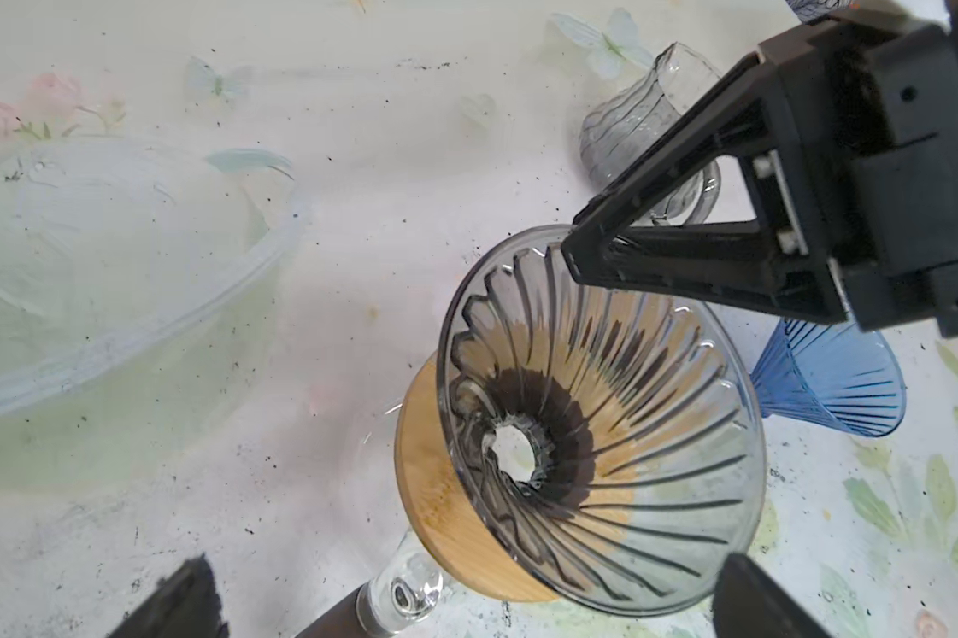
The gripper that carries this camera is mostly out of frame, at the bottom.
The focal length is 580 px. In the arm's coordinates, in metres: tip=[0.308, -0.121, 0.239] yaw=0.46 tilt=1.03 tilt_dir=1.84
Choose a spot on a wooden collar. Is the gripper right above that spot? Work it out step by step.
Wooden collar: pixel (420, 482)
Going straight down, the gripper lands at: (343, 618)
Gap right in the image: about 0.018 m
Gap up in the image: about 0.039 m
Image right, in the arm's axes = (cos(yaw), sin(yaw)) = (cos(0.46), sin(0.46)) = (0.896, 0.444)
Image up, in the arm's axes = (-sin(yaw), cos(yaw)) = (-0.444, 0.896)
Move = gap right * image right + gap up * image up = 0.018 * (0.896, 0.444) + 0.039 * (-0.444, 0.896) = (-0.001, 0.043) m
Target = tip + move = (0.308, -0.121) + (-0.001, 0.043) = (0.307, -0.078) m
Distance to move = sqrt((-0.001)^2 + 0.043^2) = 0.043 m
Lined up (within 0.02 m)? 0.043 >= 0.02, so no
